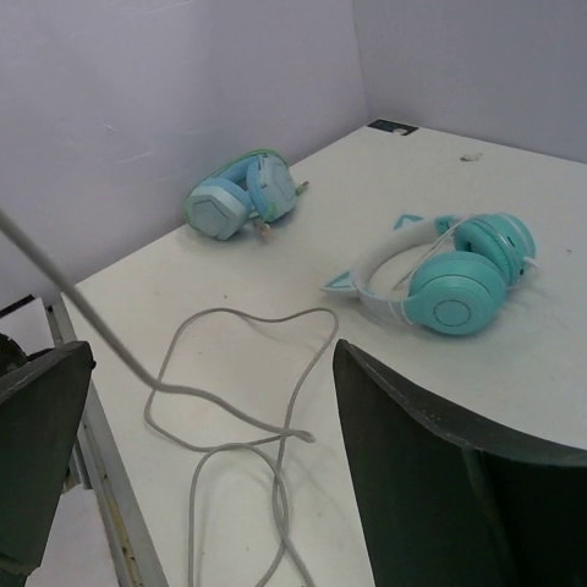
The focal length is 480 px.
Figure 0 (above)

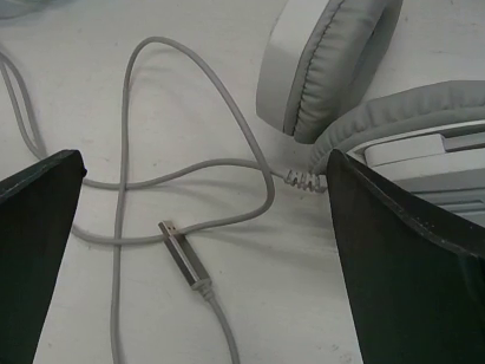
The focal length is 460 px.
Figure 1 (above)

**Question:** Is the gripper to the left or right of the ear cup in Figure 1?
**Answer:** left

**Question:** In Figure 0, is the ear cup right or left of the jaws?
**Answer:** right

